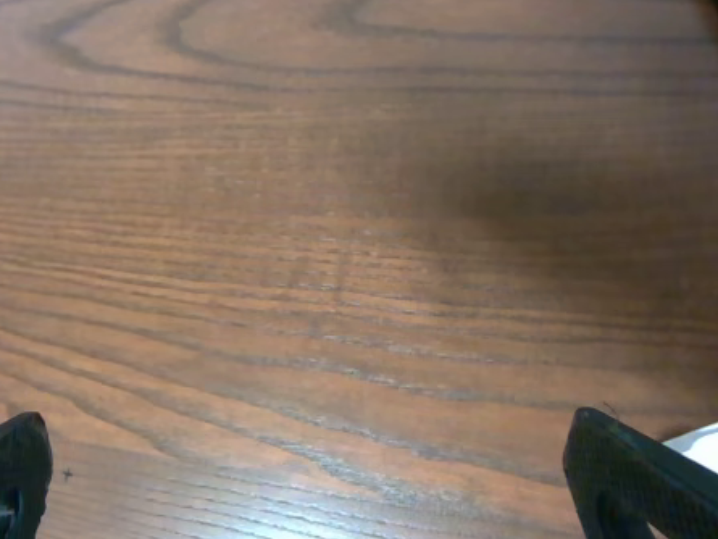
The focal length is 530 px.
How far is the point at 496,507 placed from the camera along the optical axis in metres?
0.223

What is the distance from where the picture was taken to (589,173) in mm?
248

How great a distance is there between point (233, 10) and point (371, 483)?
0.273 meters

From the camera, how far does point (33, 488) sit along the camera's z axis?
0.280 feet

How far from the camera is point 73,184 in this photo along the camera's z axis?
0.979 ft

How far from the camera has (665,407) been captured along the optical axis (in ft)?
0.726

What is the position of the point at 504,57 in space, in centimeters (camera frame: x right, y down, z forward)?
(7.2, -10.6, 26.8)

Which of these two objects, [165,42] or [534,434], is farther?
[165,42]

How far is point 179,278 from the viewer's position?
0.891ft

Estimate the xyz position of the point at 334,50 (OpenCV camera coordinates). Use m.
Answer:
(-0.014, -0.121, 0.287)

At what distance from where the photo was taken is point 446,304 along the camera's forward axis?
245 mm

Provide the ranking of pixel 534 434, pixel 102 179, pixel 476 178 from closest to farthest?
pixel 534 434 → pixel 476 178 → pixel 102 179

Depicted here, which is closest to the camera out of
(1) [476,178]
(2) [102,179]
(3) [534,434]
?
(3) [534,434]

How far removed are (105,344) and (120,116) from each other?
5.43 inches

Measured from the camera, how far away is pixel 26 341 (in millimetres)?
280

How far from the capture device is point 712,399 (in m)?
0.220

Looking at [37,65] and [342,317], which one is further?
[37,65]

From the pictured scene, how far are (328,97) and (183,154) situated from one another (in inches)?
3.47

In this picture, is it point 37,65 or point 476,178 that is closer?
point 476,178

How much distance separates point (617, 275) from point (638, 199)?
0.036m

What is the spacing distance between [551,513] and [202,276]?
0.628 ft

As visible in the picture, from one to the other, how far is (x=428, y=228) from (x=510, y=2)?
127 mm

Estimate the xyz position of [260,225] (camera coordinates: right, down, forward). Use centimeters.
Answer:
(-5.2, -2.3, 27.0)
